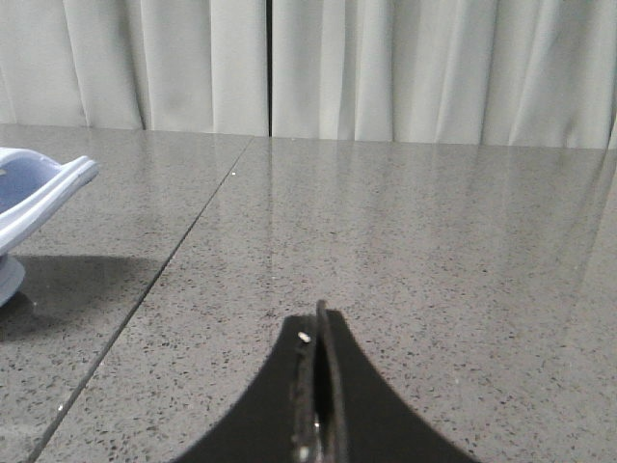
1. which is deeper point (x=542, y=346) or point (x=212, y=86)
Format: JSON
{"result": "point (x=212, y=86)"}
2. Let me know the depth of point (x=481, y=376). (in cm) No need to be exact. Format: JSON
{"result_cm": 25}
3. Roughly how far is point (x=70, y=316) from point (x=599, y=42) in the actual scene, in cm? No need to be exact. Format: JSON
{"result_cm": 72}
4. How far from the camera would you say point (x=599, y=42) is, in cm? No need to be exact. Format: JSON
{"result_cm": 65}
